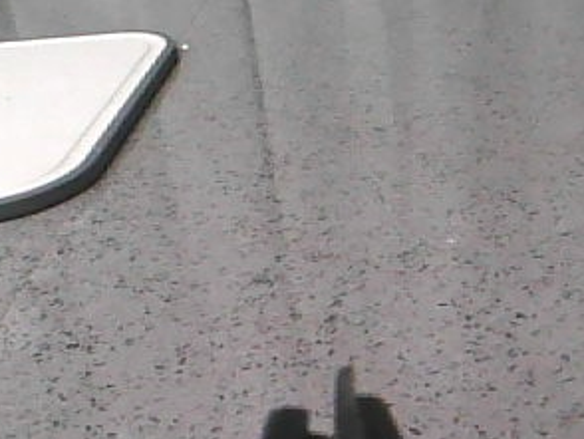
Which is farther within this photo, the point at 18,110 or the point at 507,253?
the point at 18,110

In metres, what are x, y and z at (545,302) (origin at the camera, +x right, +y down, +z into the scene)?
(0.076, 0.025, 0.291)

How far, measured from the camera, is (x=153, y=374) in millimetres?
283

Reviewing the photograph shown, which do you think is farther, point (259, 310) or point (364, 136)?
point (364, 136)

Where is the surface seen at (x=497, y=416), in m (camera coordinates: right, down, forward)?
(0.052, 0.050, 0.248)

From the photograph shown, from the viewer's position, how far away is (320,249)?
338mm

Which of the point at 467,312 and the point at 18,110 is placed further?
the point at 18,110

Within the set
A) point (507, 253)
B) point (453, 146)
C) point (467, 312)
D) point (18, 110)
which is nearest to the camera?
point (467, 312)

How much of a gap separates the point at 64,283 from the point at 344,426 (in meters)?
0.245

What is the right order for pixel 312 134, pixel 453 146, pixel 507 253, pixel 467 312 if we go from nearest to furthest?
pixel 467 312, pixel 507 253, pixel 453 146, pixel 312 134

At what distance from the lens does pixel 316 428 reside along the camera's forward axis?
0.105m

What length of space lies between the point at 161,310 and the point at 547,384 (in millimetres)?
124

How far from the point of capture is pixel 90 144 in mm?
432

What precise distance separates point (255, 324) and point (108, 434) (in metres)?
0.059

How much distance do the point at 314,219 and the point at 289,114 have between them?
11.3cm

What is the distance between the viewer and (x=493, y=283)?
0.305 meters

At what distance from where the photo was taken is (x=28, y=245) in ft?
1.206

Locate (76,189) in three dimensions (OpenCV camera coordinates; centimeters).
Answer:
(-8.8, -1.2, 40.2)

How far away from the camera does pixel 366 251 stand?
33.3 centimetres

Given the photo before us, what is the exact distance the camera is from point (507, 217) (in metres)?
0.343

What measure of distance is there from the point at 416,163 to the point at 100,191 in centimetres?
13.0

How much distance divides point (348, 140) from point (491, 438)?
0.204 metres

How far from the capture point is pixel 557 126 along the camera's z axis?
0.411 meters
